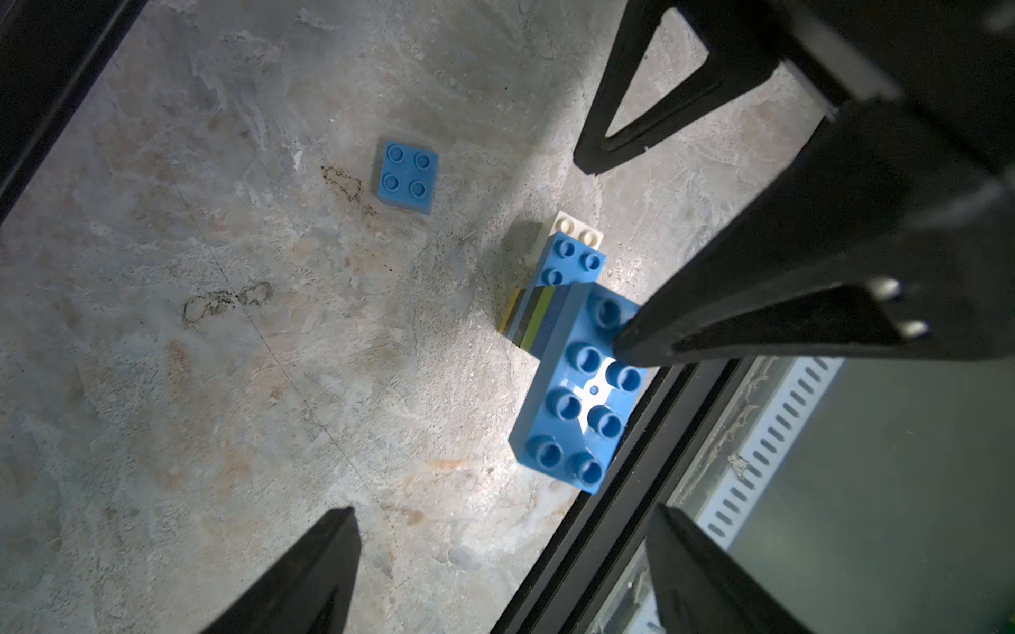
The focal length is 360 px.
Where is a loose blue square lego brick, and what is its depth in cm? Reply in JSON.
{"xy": [408, 176], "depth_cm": 21.6}
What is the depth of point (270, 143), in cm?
22.2
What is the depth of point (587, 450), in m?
0.12
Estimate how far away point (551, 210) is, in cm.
25.2
